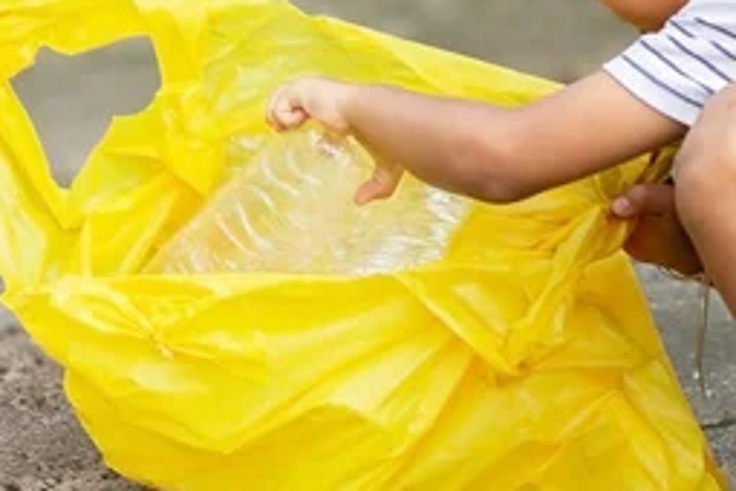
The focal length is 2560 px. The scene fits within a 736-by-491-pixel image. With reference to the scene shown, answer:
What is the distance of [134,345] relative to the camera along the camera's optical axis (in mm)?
2533

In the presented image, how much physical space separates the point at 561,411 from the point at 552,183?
0.90 feet

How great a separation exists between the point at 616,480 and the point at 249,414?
0.39 m

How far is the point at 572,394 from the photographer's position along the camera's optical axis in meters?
2.60

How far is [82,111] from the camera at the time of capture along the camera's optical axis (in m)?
4.52

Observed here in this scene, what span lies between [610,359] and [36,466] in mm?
672

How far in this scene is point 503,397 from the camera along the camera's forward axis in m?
2.58

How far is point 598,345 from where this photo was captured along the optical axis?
260 cm

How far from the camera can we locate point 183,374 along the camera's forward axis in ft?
8.28

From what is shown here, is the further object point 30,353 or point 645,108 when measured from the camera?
point 30,353

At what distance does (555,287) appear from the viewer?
2.51 m

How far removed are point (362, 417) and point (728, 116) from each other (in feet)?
1.52

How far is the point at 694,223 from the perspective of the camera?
236 cm

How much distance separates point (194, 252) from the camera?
2777mm

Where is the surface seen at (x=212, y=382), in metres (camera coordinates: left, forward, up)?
(0.15, 2.51, -0.13)

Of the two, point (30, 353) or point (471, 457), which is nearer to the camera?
point (471, 457)

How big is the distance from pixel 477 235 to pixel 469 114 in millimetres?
236

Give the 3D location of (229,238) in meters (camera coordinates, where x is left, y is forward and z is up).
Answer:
(0.15, 2.78, 0.01)

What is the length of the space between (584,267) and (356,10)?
2494mm

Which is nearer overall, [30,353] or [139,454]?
[139,454]

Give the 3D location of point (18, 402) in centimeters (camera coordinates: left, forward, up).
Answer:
(42, 305, -19)
